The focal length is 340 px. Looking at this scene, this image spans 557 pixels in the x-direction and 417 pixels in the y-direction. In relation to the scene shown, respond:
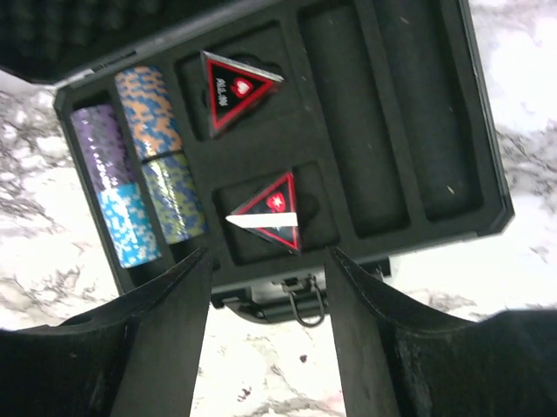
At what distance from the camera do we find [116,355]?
6.1 cm

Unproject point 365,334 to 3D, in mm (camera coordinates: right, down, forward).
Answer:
(18, 27, 74)

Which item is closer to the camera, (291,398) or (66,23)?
(66,23)

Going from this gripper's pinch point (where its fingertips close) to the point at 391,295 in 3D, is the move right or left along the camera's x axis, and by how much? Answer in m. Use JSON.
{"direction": "right", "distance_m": 0.035}

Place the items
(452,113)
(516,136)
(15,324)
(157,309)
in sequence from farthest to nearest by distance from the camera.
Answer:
(15,324) → (516,136) → (452,113) → (157,309)

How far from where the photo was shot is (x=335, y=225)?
26.7 cm

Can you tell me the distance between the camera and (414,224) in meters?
0.249

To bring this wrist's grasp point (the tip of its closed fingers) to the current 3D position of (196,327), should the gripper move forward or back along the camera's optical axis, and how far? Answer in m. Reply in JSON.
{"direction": "back", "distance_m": 0.033}

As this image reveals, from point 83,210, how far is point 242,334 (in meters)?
0.219

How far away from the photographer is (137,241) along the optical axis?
0.288 m

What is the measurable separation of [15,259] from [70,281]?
80 millimetres

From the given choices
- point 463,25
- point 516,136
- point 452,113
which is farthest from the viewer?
point 516,136

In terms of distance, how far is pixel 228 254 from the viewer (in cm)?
28.5

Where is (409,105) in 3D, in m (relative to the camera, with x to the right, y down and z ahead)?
(0.097, -0.080, 0.256)

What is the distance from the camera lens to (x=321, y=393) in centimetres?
34.9

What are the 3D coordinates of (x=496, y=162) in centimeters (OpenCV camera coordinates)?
(14.8, -3.3, 23.1)

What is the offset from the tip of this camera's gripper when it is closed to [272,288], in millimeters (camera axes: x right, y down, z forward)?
(-3, 58, 191)

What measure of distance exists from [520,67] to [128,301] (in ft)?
1.040

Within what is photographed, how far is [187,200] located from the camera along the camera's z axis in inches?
10.76

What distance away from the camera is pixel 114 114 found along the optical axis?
0.936ft

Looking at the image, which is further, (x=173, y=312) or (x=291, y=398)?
(x=291, y=398)

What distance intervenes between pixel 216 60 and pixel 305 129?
89mm

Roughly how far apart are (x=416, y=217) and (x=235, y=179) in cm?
14.0

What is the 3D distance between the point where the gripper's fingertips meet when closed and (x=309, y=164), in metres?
0.129

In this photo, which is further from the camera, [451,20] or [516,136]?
[516,136]

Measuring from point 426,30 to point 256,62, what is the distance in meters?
0.127

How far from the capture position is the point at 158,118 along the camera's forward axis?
266mm
